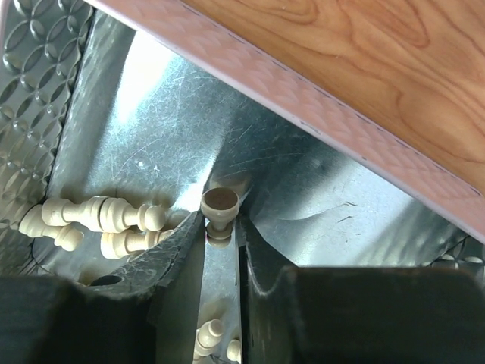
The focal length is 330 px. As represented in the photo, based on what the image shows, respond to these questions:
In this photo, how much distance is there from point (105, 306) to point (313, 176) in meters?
0.11

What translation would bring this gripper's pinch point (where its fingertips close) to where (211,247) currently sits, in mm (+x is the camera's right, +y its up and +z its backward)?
(-5, -16, -15)

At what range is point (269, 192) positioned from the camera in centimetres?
14.3

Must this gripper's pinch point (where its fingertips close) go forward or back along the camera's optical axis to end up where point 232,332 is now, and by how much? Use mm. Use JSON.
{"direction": "forward", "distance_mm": 41}

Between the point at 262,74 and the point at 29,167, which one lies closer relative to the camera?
the point at 262,74

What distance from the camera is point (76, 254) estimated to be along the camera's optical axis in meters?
0.18

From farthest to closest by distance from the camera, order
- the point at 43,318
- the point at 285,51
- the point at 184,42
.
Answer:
the point at 285,51
the point at 184,42
the point at 43,318

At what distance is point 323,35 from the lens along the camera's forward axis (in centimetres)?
11.1

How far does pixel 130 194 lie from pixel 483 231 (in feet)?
0.44

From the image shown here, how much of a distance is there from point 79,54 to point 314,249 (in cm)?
13.0

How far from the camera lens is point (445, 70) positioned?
0.365ft

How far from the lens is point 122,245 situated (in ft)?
0.50

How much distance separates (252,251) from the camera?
9.6 cm

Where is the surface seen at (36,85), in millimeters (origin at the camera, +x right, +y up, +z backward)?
(-69, 32, -105)

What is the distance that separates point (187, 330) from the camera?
10.3 cm

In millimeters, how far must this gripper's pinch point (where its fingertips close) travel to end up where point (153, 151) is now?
42

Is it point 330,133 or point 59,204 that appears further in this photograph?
point 59,204

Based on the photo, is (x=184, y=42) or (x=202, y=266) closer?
(x=184, y=42)

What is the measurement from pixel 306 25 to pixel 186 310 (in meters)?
0.10

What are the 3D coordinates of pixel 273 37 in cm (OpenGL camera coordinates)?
(1.1, 5.1, -11.4)

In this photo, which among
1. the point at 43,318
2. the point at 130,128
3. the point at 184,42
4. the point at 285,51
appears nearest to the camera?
the point at 43,318

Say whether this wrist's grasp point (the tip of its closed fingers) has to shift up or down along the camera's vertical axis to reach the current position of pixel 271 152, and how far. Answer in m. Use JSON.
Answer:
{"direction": "up", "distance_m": 0.029}

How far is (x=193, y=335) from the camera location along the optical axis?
12.0 cm

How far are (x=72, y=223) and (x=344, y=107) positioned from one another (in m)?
0.14

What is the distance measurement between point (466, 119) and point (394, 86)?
2.9 cm

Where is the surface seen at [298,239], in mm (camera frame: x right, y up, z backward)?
(26, -27, -154)

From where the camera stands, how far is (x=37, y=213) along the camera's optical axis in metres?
0.15
